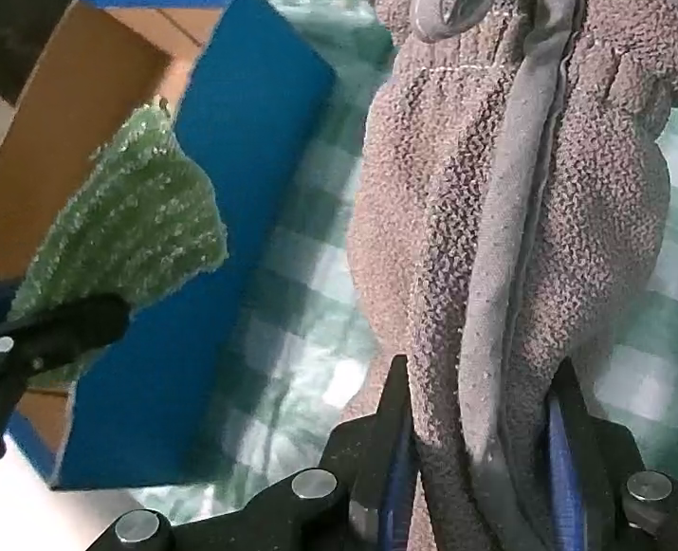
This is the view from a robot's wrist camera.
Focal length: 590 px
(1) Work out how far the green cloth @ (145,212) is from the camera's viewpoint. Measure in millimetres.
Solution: 176
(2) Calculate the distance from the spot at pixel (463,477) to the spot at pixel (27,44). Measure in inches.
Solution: 44.2
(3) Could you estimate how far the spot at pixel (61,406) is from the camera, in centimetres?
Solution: 40.6
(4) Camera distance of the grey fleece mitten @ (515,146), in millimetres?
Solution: 91
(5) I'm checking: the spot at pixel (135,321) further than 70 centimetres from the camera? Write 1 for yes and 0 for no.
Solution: 0
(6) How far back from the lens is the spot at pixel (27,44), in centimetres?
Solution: 92.1
